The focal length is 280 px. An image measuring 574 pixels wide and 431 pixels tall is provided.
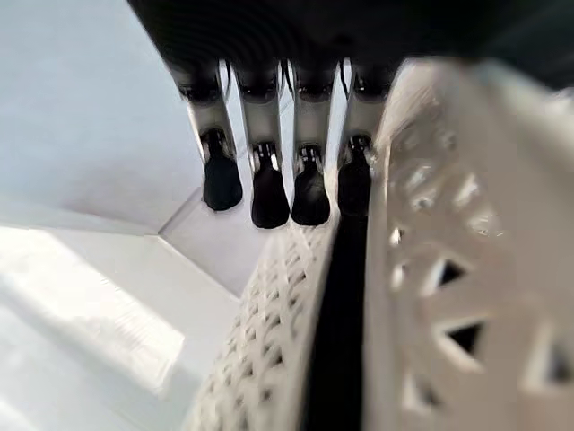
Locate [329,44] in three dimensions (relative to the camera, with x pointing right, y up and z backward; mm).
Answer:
(8, 40, -60)

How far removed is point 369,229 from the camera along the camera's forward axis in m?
0.11

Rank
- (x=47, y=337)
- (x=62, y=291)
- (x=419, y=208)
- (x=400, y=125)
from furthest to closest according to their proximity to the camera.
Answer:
1. (x=62, y=291)
2. (x=47, y=337)
3. (x=400, y=125)
4. (x=419, y=208)

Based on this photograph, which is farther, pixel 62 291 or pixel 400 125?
pixel 62 291

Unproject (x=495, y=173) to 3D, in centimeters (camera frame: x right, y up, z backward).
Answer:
(6.2, 1.8, -8.6)

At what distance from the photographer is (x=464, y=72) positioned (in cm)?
9.9

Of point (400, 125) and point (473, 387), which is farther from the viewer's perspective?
point (400, 125)

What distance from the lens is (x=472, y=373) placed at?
0.07m

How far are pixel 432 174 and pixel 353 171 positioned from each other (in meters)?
0.03

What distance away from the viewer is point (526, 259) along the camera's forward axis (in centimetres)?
7.1

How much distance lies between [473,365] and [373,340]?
2.8 centimetres

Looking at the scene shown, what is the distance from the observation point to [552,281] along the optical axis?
66 millimetres

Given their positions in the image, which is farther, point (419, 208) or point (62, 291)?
point (62, 291)

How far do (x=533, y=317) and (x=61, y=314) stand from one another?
0.984 feet

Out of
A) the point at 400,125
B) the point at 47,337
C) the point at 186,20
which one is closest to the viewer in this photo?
the point at 186,20

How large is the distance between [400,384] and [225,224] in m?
0.67

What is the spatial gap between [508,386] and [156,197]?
2.348ft

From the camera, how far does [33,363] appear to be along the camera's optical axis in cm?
17.0

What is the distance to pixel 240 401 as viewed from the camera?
0.414 ft

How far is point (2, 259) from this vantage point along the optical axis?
0.777 feet

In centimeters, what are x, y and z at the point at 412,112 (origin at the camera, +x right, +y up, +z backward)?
(5.5, 5.5, -13.0)

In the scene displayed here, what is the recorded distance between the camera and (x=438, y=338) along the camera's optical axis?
2.99 inches
